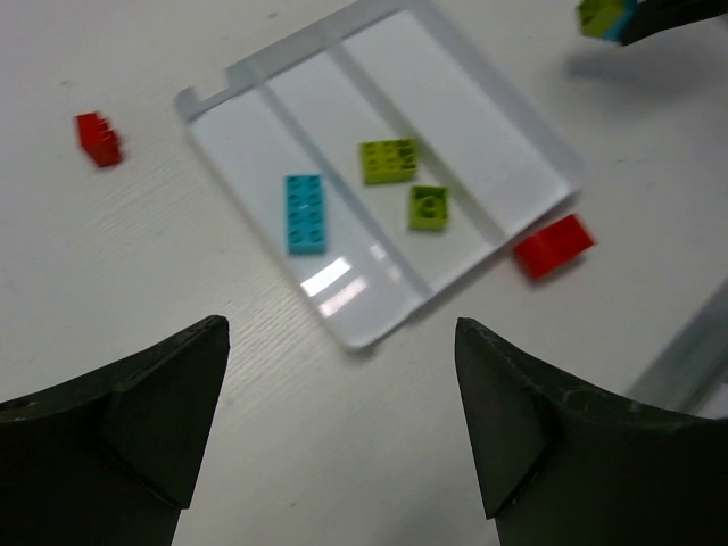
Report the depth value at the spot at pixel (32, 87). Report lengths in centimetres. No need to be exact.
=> 40
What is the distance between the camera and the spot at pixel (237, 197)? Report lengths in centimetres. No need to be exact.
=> 38
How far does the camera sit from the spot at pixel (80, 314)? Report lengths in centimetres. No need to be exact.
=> 35
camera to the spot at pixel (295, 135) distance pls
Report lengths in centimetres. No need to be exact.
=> 40
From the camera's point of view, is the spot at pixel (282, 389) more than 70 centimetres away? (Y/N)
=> N
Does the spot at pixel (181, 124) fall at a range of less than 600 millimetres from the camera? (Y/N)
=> Y
